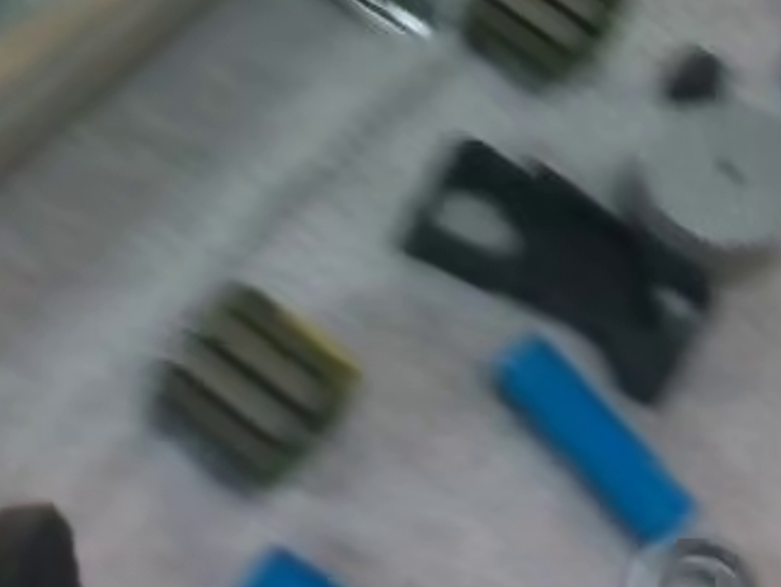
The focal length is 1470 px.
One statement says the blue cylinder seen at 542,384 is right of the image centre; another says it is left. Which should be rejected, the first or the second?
the second

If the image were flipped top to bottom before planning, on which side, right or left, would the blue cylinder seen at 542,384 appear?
right

